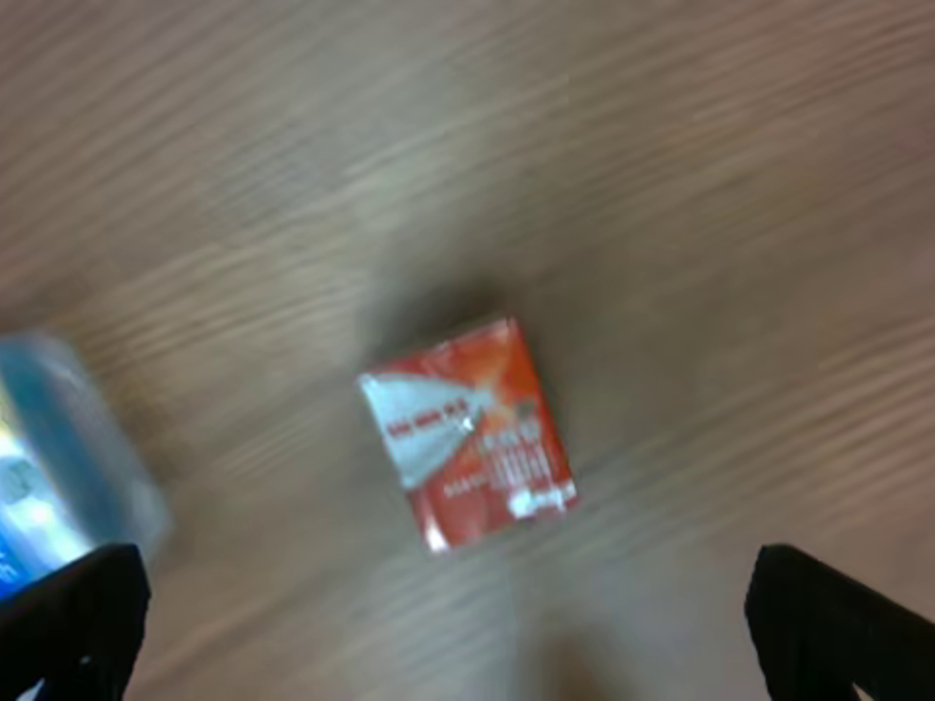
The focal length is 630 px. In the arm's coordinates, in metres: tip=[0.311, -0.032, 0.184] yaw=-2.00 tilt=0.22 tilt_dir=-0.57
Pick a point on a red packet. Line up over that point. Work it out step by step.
Red packet: at (454, 398)
Spot straight below the gripper: (427, 344)
Gap right in the picture ≈ 0.012 m
Gap up in the picture ≈ -0.022 m
Picture right, in the arm's axes = (cos(yaw), sin(yaw)) = (cos(-2.00), sin(-2.00)) = (-0.416, -0.909)
Picture up, in the arm's axes = (-sin(yaw), cos(yaw)) = (0.909, -0.416)
Move = gap right × picture right + gap up × picture up = 0.012 × (-0.416, -0.909) + (-0.022) × (0.909, -0.416) = (-0.025, -0.002) m
Target = tip + move = (0.311, -0.032) + (-0.025, -0.002) = (0.286, -0.034) m
Length of the move = √((-0.025)² + (-0.002)²) = 0.025 m
Lined up before the move (within 0.02 m)? 0.025 ≥ 0.02, so no
